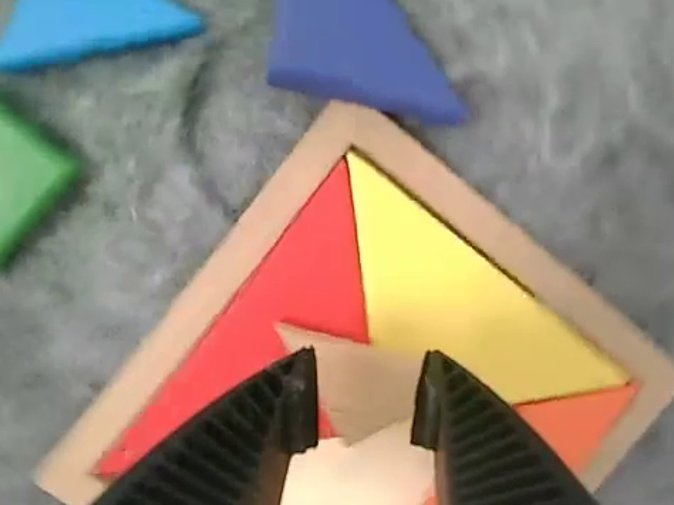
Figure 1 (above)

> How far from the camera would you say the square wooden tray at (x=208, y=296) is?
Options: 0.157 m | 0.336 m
0.157 m
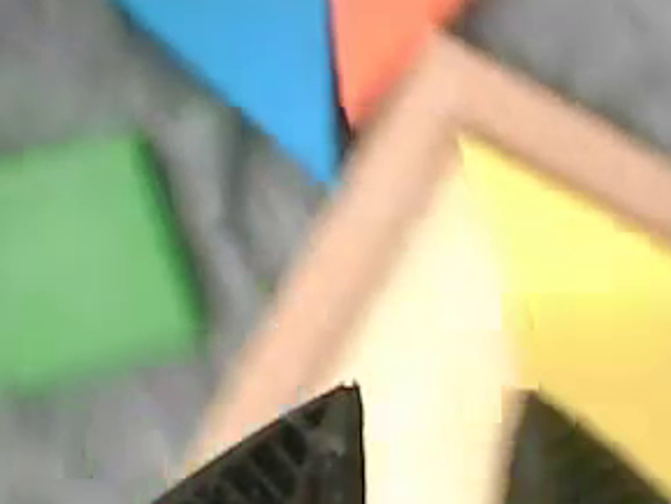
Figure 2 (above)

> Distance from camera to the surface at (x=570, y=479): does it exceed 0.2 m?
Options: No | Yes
No
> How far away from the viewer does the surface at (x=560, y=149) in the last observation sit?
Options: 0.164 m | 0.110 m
0.164 m
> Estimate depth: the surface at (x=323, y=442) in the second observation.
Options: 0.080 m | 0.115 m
0.115 m
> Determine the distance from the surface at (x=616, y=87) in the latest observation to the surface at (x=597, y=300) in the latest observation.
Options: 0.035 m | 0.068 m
0.035 m
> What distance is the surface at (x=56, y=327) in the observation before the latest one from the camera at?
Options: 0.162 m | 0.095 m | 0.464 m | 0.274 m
0.162 m
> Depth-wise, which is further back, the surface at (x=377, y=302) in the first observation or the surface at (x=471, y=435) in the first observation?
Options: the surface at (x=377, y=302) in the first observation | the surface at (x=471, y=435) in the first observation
the surface at (x=377, y=302) in the first observation
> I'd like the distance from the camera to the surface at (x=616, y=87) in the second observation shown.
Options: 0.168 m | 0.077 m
0.168 m
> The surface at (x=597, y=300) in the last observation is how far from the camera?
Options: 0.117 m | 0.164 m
0.164 m
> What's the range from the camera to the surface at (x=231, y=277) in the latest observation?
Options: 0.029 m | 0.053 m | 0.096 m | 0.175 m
0.175 m
